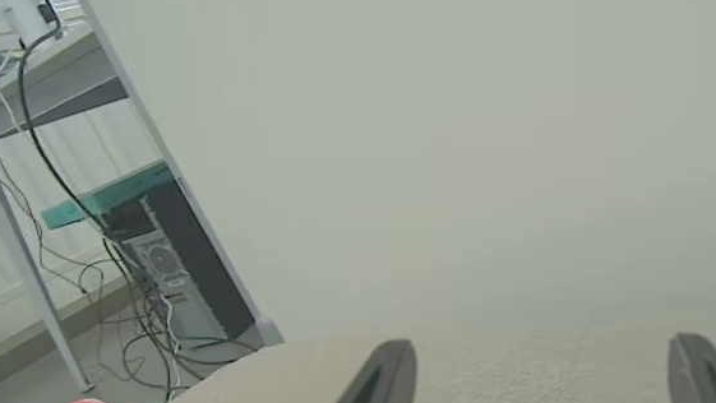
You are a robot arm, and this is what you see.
Which is the more faraway one, the point at [202, 265] or the point at [572, 160]? Answer in a sentence.

From the camera's viewpoint, the farther of the point at [202, 265] and the point at [572, 160] is the point at [202, 265].

Estimate the distance from the camera to the point at [92, 357]. Measure in cm. Answer in a sentence.

The point at [92, 357] is at a depth of 236.1 centimeters.

distance the point at [675, 256] and the point at [92, 357]
Measure in cm. Answer in a sentence.

The distance of the point at [675, 256] from the point at [92, 357] is about 216.7 centimeters.

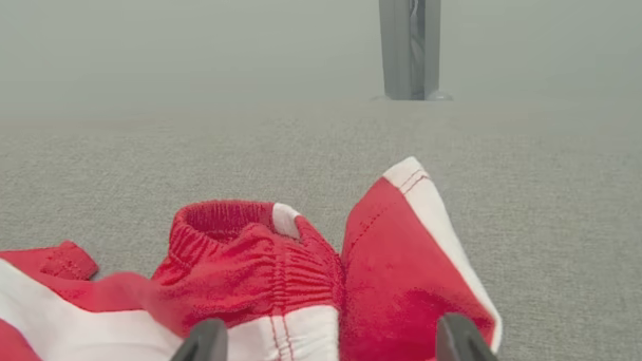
Which is the more faraway one, the point at [536, 0] or the point at [115, 50]? Answer in a sentence.

From the camera's viewpoint, the farther of the point at [536, 0] and the point at [115, 50] is the point at [115, 50].

Estimate the distance from the camera to the point at [367, 226]. Measure in cm. Answer in a sentence.

The point at [367, 226] is at a depth of 18.8 centimeters.

distance the point at [536, 0] and the point at [506, 300]
Measure in cm. Answer in a sentence.

The distance of the point at [536, 0] from the point at [506, 300] is about 49.6 centimeters.

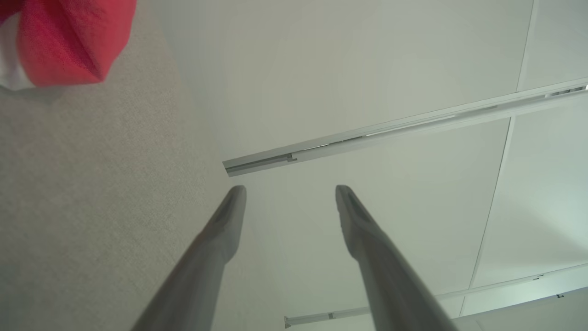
Which is the more faraway one, the point at [272, 60] or the point at [251, 245]? Answer in a sentence.

From the camera's viewpoint, the farther of the point at [272, 60] and the point at [251, 245] is the point at [272, 60].

Estimate the distance from the camera to the point at [138, 229]. Measure in cm. Answer in a sentence.

The point at [138, 229] is at a depth of 20.4 centimeters.

distance the point at [470, 65] and the point at [138, 229]
Measure in cm. Answer in a sentence.

The distance of the point at [470, 65] from the point at [138, 229] is about 89.0 centimeters.

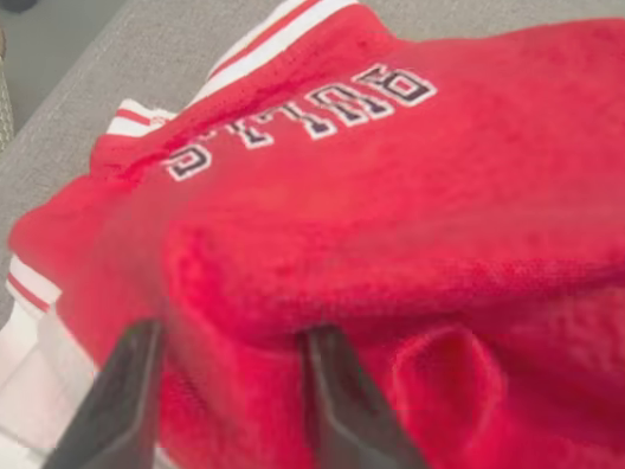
Which is the more faraway one, the point at [121, 64] or the point at [135, 137]? Answer in a sentence.

From the camera's viewpoint, the farther of the point at [121, 64] and the point at [135, 137] is the point at [121, 64].

Estimate the distance from the camera to the point at [52, 65]. Measure in cm. Answer in a sentence.

The point at [52, 65] is at a depth of 68.5 centimeters.

distance the point at [121, 64] and the point at [32, 19]
Measure in cm. Answer in a sentence.

The distance of the point at [121, 64] from the point at [32, 19] is about 57.0 centimeters.

